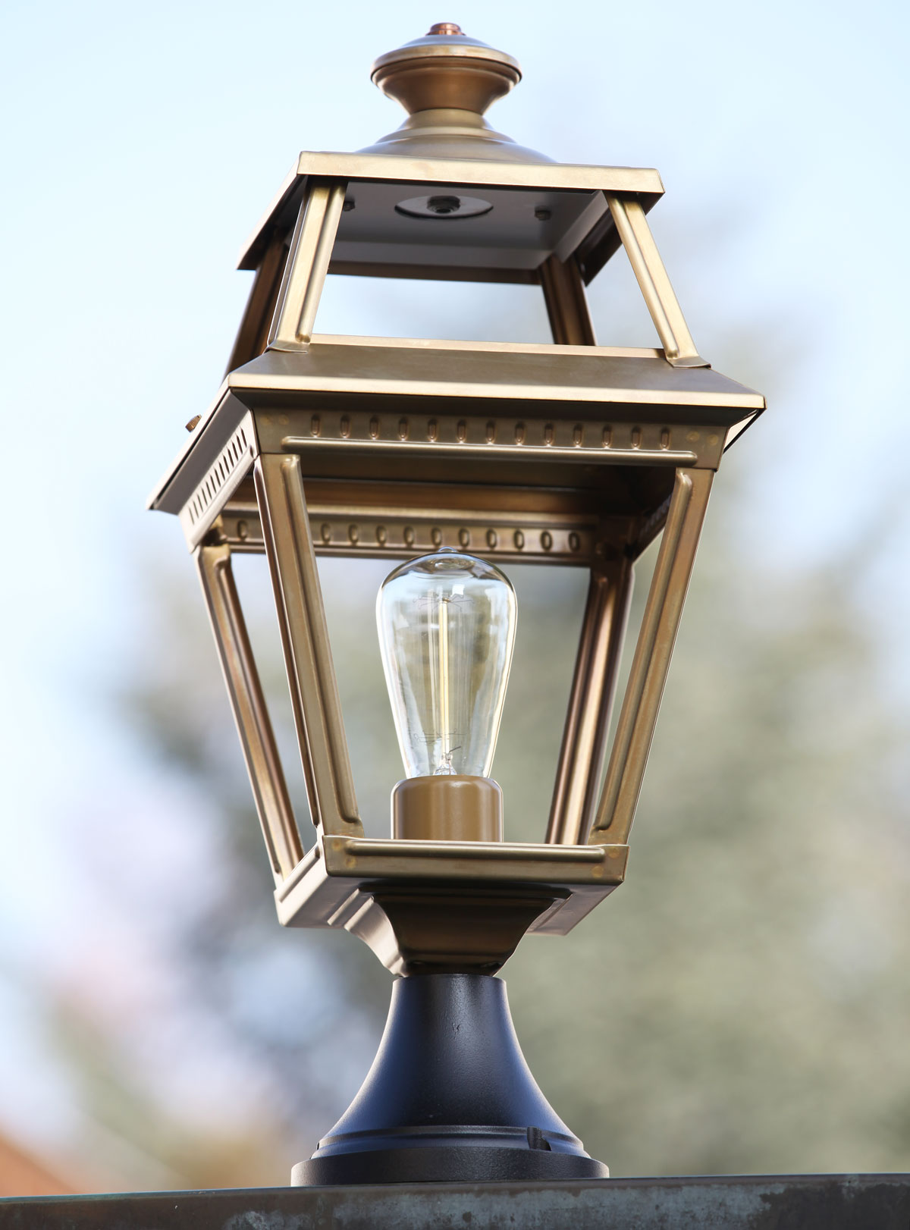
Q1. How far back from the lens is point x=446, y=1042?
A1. 1.31 meters

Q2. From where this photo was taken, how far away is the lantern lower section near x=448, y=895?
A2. 1.29 meters

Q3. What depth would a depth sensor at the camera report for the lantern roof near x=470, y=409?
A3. 1.26 meters

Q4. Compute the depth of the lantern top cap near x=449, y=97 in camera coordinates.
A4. 1.42 meters

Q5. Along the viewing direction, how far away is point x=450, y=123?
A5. 1.41 meters

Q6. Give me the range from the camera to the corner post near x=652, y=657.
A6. 1.29 meters

